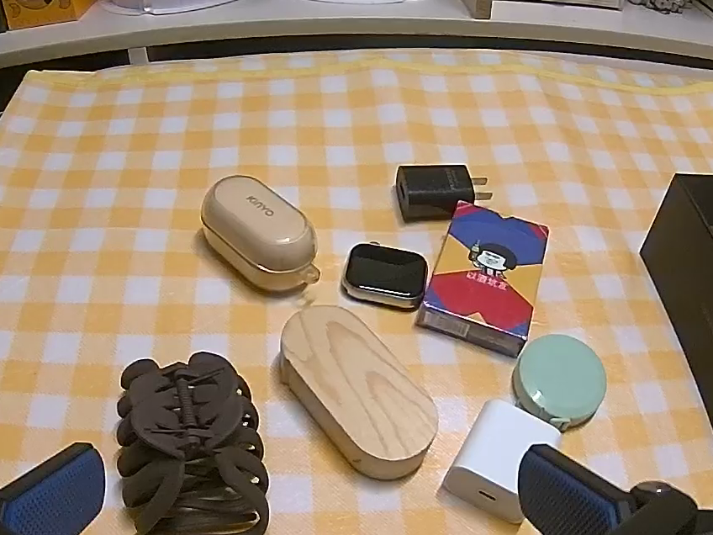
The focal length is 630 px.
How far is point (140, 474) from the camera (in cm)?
23.4
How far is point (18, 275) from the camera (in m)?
0.33
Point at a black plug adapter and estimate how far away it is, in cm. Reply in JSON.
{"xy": [431, 192], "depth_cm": 36.8}
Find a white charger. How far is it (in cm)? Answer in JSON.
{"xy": [483, 473], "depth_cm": 25.1}
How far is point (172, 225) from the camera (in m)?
0.37
